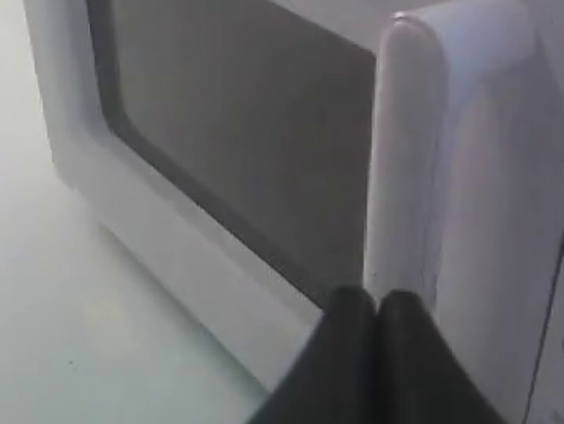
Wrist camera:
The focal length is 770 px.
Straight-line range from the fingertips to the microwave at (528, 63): 0.07 m.
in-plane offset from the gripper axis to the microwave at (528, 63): Right: 0.03 m, up: 0.03 m.
